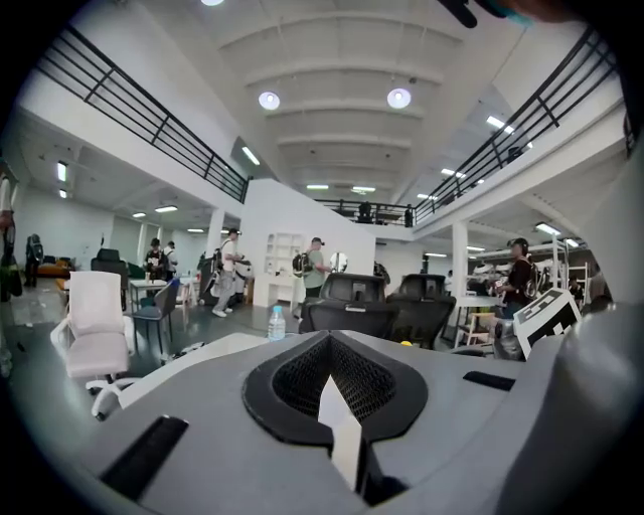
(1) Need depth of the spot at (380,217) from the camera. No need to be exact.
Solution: approximately 511 centimetres
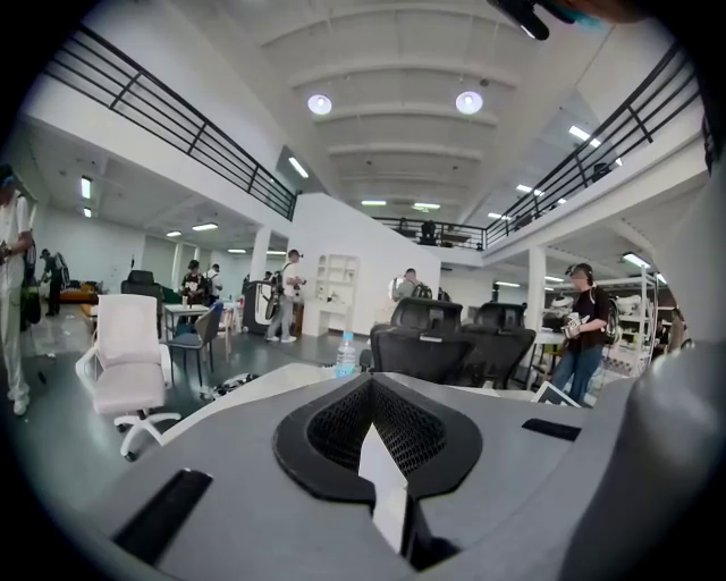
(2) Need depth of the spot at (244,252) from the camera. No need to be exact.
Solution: approximately 473 centimetres
